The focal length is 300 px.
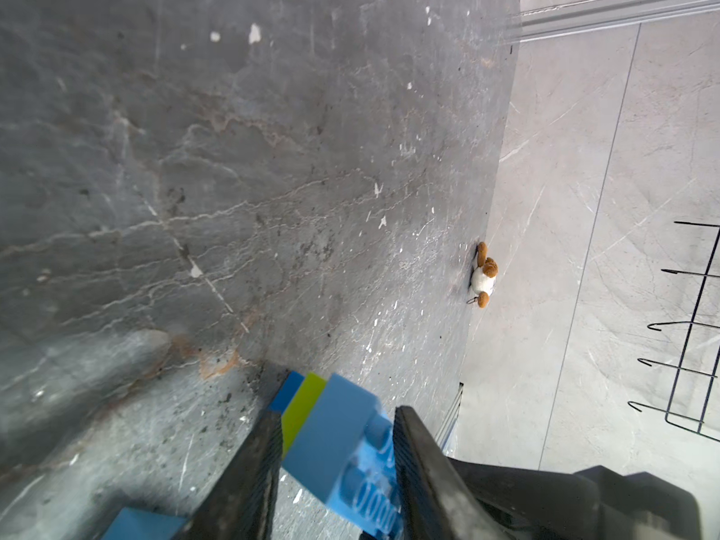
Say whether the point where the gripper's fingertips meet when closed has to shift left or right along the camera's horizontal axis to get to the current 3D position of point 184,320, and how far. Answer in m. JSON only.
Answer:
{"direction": "left", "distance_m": 0.050}

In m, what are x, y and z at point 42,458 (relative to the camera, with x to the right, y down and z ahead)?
(-0.078, 0.044, 0.070)

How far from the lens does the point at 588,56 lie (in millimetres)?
582

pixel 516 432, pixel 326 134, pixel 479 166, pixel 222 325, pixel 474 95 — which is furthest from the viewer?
pixel 516 432

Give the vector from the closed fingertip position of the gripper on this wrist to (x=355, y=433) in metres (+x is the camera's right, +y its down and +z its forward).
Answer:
(0.005, 0.009, 0.016)

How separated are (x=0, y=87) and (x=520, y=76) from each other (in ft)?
2.549

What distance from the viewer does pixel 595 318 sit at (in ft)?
2.051

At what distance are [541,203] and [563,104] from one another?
0.586 ft

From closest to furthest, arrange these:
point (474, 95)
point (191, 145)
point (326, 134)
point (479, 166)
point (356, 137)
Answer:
1. point (191, 145)
2. point (326, 134)
3. point (356, 137)
4. point (474, 95)
5. point (479, 166)

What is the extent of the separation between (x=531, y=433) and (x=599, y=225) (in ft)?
1.417

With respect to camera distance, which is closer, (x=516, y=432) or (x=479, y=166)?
(x=479, y=166)

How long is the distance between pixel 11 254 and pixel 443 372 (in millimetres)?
526

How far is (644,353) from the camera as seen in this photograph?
0.596 metres

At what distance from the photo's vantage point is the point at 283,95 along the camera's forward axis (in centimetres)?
11.3

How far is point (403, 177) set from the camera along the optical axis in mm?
227

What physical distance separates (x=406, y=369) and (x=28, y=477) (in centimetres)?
29.1

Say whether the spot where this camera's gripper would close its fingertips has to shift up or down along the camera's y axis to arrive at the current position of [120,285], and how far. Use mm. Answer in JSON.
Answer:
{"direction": "up", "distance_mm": 43}

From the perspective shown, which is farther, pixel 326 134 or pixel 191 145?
pixel 326 134

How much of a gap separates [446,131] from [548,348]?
1.831ft

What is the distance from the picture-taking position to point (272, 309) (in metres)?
0.131

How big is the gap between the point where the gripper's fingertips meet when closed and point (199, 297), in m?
0.061

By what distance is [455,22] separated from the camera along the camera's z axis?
0.261m

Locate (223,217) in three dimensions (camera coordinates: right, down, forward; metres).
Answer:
(-0.048, -0.017, 0.101)

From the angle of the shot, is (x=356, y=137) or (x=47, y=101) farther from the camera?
(x=356, y=137)

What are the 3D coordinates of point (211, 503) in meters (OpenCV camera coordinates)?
(-0.032, 0.046, 0.063)

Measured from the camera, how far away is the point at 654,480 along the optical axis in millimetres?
122

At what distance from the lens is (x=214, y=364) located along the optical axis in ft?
0.360
